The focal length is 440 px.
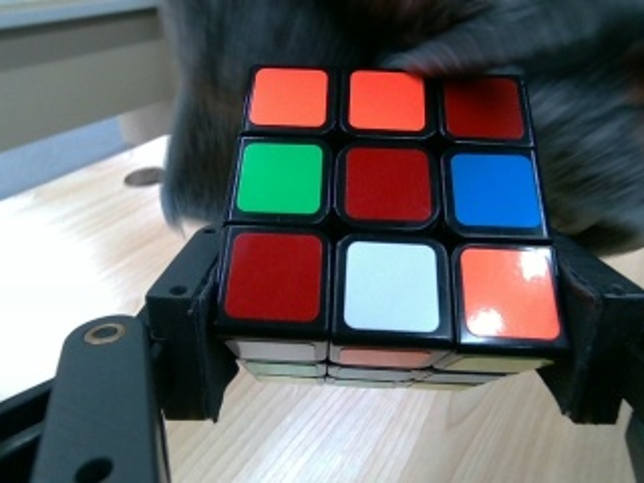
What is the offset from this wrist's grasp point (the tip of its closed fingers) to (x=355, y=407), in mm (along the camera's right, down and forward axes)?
(7, 88, 125)

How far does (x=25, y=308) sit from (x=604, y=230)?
0.349m

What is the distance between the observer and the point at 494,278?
7.4 centimetres

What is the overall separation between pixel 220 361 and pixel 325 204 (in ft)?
0.114

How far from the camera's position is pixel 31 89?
1.398 meters

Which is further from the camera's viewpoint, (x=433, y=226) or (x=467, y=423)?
(x=467, y=423)

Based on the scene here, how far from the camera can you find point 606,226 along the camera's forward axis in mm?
125

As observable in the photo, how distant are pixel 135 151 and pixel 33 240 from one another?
19.2 cm

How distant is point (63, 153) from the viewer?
74.57 inches

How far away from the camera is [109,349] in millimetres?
67

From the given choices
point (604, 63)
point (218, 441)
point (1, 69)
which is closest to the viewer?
point (604, 63)

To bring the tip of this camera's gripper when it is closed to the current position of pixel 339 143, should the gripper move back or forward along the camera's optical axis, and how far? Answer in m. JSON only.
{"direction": "back", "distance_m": 0.026}

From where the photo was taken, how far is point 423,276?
0.074 metres

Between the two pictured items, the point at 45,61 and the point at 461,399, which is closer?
the point at 461,399

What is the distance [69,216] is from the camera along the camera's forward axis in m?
0.414

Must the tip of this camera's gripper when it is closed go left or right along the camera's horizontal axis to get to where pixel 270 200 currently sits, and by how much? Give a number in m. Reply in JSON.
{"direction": "left", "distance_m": 0.021}

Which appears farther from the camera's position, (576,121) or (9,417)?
(576,121)

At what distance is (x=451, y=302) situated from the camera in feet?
0.239

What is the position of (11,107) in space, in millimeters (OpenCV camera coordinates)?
(-973, -419, 1370)

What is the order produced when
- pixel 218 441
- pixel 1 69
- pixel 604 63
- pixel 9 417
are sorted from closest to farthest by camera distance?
1. pixel 9 417
2. pixel 604 63
3. pixel 218 441
4. pixel 1 69

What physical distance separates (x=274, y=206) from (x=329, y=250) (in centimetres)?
1.3

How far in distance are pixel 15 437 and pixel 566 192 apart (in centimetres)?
13.6

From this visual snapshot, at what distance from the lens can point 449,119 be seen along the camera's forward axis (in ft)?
0.279

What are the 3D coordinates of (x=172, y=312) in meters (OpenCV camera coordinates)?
(-0.024, 0.012, 0.071)

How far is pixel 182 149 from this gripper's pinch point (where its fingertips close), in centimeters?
6.8

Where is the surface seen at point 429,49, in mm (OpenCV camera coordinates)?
(21, -38, 86)

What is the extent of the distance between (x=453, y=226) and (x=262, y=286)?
0.036 meters
